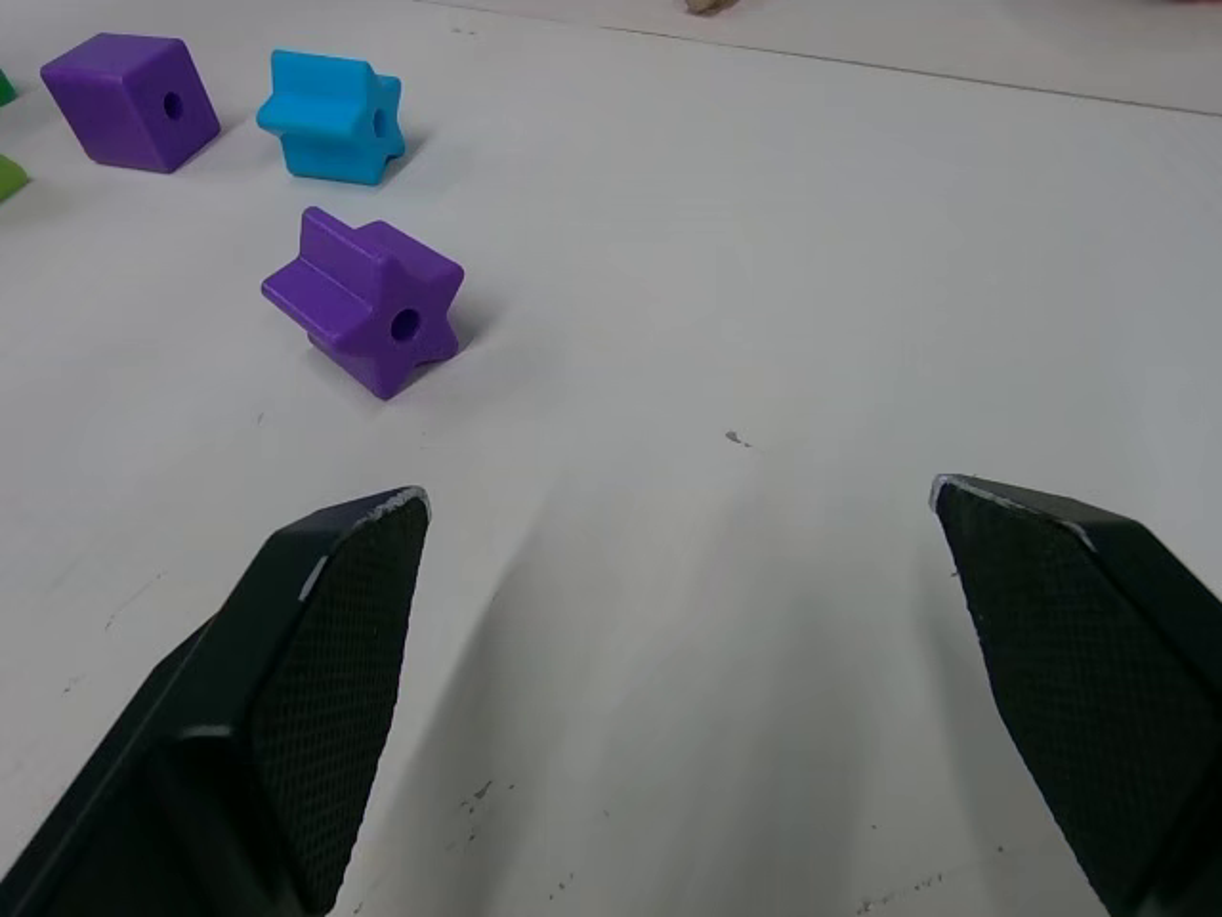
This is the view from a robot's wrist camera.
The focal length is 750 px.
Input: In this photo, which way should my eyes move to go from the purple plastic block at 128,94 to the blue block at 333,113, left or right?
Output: Right
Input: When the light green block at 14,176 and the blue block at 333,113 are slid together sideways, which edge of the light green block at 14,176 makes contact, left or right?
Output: Right
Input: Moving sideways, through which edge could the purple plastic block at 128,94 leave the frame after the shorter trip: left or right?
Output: Left
